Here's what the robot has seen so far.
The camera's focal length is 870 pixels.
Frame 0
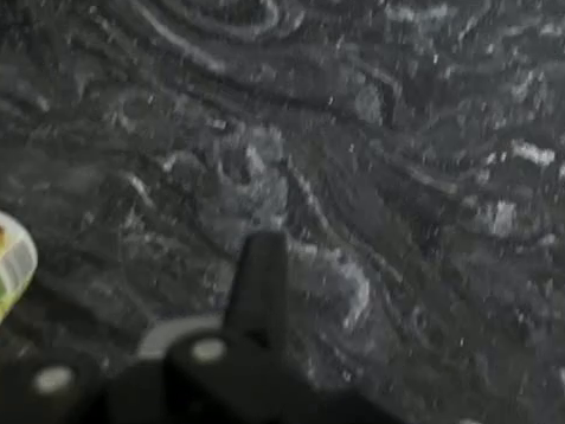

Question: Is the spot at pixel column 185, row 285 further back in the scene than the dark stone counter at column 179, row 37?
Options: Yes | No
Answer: Yes

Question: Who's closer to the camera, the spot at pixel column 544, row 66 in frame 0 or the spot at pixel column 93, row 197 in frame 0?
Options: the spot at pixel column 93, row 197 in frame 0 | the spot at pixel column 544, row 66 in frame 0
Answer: the spot at pixel column 544, row 66 in frame 0

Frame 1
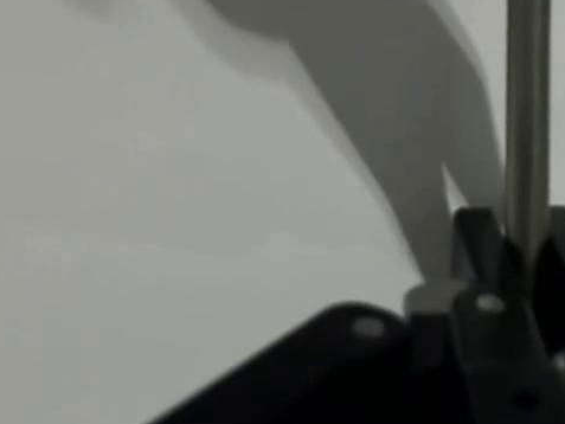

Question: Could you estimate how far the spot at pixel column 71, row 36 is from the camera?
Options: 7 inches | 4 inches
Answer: 7 inches

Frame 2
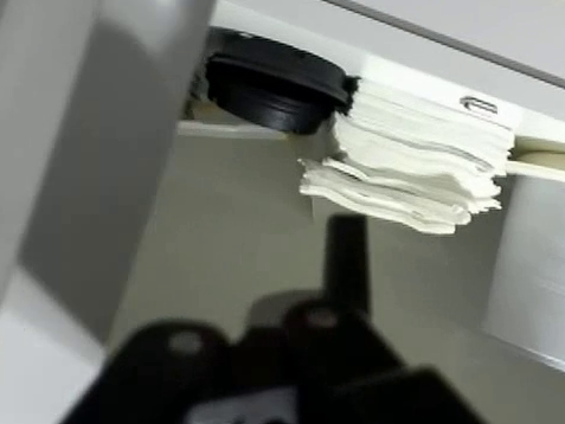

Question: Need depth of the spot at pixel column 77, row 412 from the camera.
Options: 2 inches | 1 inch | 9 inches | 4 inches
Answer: 4 inches

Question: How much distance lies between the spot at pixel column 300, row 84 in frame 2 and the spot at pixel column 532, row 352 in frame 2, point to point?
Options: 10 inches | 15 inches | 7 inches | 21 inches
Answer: 10 inches

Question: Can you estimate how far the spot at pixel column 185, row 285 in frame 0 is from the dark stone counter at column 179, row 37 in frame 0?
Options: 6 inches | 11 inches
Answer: 6 inches

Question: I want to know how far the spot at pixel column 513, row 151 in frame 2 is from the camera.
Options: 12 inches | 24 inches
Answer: 24 inches

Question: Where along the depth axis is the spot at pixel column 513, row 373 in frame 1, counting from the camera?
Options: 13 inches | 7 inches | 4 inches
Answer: 4 inches

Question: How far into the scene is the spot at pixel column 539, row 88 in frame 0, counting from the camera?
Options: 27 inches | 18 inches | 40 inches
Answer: 18 inches

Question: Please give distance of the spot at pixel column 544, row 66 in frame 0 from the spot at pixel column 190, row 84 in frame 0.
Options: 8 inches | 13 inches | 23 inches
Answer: 8 inches

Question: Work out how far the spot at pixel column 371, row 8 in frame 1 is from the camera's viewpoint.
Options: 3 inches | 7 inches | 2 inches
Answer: 7 inches

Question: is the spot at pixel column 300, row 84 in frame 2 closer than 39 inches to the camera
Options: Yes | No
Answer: Yes

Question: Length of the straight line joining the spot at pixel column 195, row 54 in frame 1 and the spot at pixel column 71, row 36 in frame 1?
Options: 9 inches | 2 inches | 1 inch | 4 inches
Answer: 1 inch

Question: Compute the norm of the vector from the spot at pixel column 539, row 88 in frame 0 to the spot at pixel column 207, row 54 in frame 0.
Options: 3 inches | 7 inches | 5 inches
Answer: 7 inches

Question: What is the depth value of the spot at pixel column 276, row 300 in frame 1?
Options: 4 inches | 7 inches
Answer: 7 inches

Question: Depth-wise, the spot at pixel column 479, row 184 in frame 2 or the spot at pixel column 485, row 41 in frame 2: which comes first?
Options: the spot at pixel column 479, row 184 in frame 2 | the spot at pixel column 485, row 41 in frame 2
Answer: the spot at pixel column 485, row 41 in frame 2

